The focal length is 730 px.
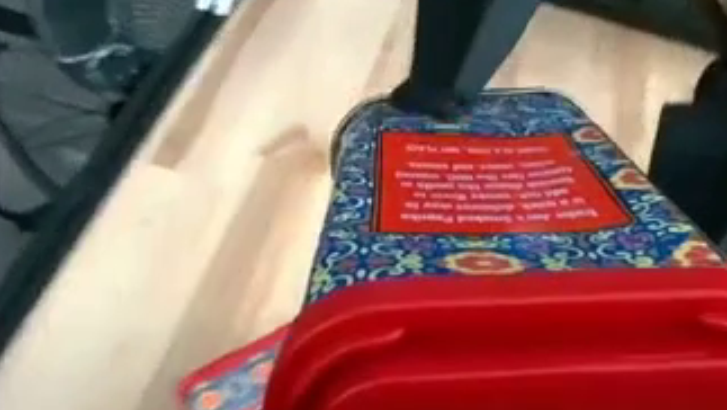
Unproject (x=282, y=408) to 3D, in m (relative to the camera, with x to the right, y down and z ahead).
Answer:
(-0.007, 0.017, 0.061)

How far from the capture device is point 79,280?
1.170 feet

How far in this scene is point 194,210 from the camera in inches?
15.32

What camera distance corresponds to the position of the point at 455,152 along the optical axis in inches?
4.13

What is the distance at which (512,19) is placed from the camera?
0.121 meters

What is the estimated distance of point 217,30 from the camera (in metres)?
0.480

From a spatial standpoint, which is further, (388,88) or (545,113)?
(388,88)

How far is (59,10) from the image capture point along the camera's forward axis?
3.609 feet

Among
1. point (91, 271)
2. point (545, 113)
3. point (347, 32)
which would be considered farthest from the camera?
point (347, 32)

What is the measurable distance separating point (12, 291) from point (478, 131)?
0.978 feet

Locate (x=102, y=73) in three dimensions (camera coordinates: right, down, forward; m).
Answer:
(-0.373, -0.187, 1.135)

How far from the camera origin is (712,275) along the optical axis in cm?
6.2

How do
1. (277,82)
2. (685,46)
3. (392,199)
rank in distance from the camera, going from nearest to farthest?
(392,199)
(277,82)
(685,46)

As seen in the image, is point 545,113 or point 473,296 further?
point 545,113

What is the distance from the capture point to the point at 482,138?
0.111m

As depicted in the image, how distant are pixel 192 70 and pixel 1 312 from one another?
7.08 inches

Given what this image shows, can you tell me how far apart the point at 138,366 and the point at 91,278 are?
5.2cm

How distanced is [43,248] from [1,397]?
77 mm

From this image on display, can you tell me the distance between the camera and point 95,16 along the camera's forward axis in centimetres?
109.8

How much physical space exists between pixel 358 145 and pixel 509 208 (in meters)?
0.036

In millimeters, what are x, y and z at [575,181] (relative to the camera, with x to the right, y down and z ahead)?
(27, -3, 90)

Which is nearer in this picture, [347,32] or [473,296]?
[473,296]

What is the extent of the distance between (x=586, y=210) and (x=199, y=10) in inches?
17.60
